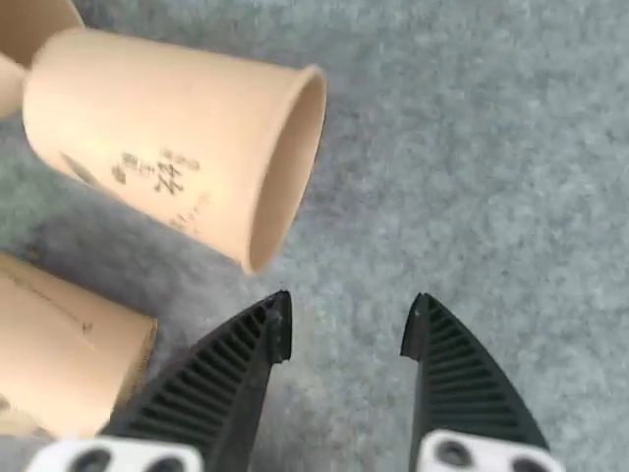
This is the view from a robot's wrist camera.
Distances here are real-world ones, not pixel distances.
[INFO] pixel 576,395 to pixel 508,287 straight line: 2.4 inches
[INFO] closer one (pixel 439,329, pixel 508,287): pixel 439,329
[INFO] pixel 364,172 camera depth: 7.6 inches
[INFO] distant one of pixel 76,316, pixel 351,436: pixel 351,436
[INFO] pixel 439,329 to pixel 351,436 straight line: 4.9 inches
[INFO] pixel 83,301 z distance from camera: 6.7 inches
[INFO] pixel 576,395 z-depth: 8.1 inches
